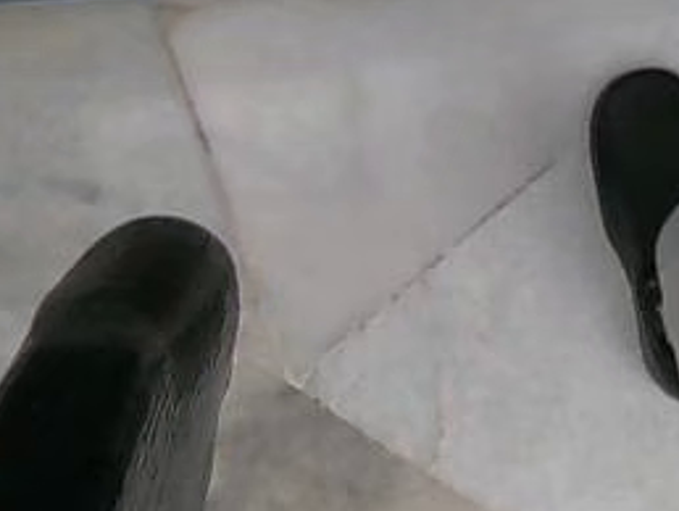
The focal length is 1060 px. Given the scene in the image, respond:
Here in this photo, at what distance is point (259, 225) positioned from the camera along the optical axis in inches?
23.80

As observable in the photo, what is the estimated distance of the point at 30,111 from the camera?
0.611 m

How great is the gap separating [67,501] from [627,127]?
1.690ft

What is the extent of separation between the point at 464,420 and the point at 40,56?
1.045 feet

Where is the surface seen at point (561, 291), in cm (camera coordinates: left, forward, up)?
(-12.6, 58.4, -2.0)

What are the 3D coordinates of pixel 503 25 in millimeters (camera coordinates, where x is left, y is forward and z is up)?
(-91, 566, 126)

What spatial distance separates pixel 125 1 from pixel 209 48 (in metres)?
0.054

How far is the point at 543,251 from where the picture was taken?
0.582 metres

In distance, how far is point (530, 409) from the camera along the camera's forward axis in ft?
1.957

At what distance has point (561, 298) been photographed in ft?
1.918

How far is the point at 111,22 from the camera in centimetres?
59.6

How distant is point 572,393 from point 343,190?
174 mm

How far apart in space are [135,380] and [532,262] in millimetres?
527

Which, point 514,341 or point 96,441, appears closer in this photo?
point 96,441

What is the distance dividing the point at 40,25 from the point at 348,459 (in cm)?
30.5

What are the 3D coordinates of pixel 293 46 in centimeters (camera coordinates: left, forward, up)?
(2.5, 58.4, 11.6)

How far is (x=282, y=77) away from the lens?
23.16 inches

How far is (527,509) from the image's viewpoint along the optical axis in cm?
60.6

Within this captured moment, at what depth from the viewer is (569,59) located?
0.564 meters
